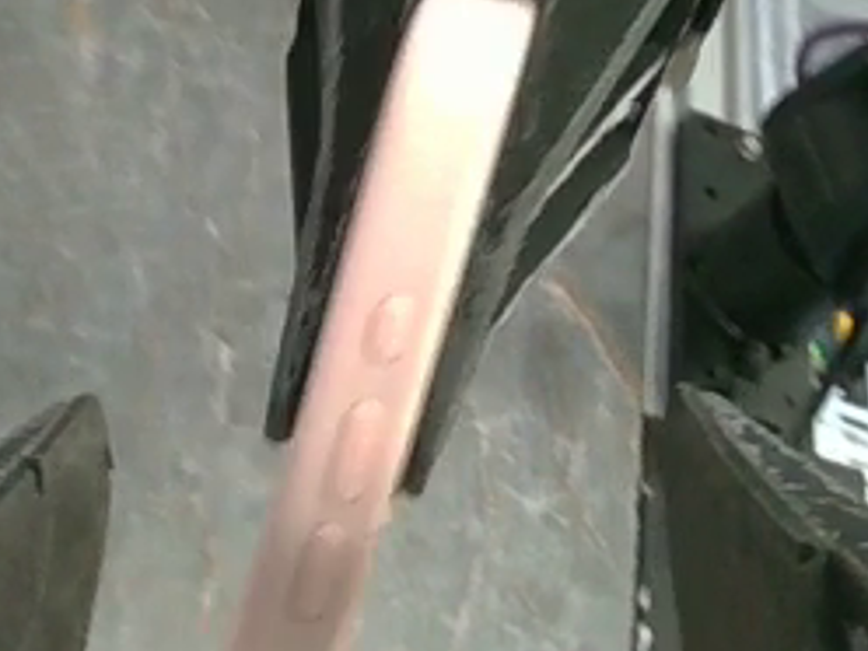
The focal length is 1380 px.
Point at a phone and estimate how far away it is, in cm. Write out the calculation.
Location: (460, 64)
Edge pixels: (269, 523), (373, 553)
Span in pixels = √((373 - 269)² + (553 - 523)²) = 108 px
Physical span ≈ 1.2 cm
Depth = focal length × physical span / span in pixels = 1380 × 1.2 / 108 = 15.3 cm
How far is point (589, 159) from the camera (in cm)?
23.0
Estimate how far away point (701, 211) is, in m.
0.640
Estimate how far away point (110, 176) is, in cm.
53.3
